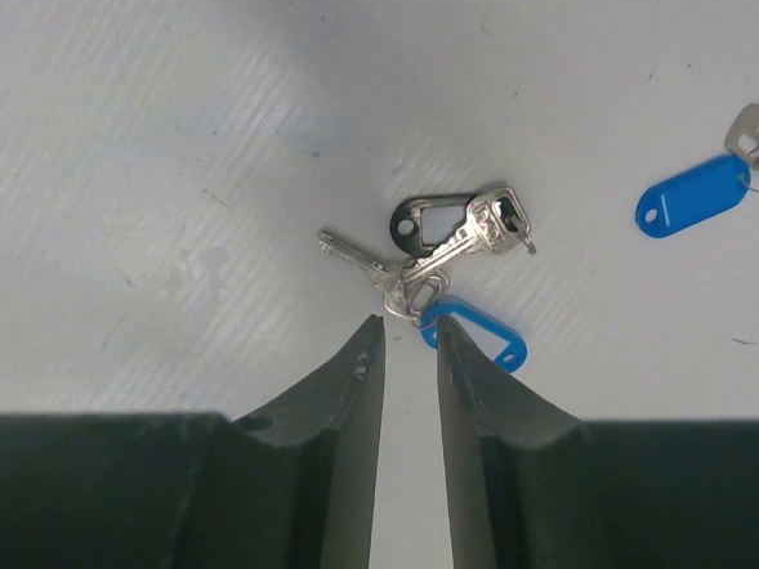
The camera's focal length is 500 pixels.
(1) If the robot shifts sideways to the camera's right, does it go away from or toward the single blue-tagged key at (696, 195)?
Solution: toward
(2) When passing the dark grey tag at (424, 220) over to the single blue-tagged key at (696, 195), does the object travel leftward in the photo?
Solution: no
